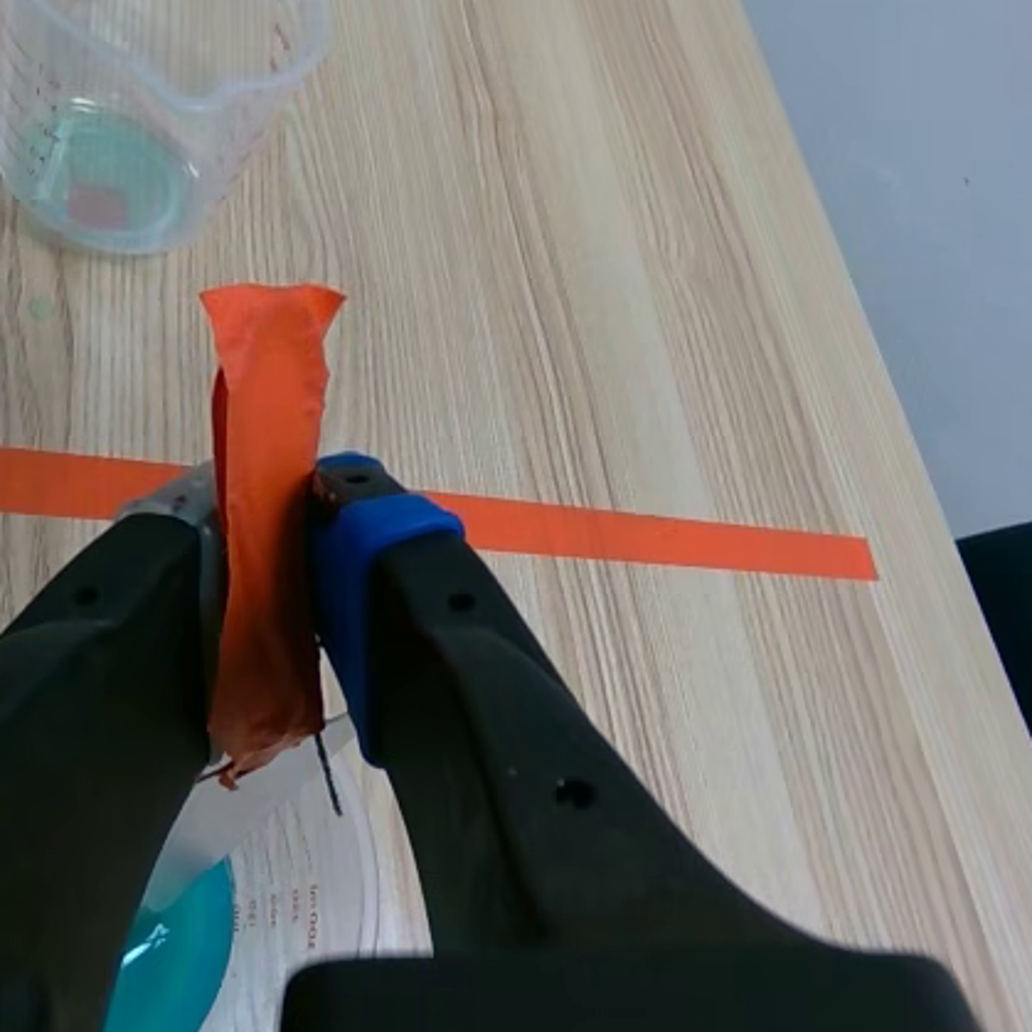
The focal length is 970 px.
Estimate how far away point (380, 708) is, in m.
0.103
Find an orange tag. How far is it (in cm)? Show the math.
Position in the image: (267, 412)
Opposite edges: (273, 289), (273, 757)
Size in pixels = 757 - 289 = 468 px
Physical size ≈ 5.9 cm
Distance from the camera = focal length × physical size / size in pixels = 970 × 5.9 / 468 = 12.2 cm
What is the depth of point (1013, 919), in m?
0.360
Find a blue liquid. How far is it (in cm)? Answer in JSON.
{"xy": [178, 949], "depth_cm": 21.1}
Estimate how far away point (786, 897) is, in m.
0.319
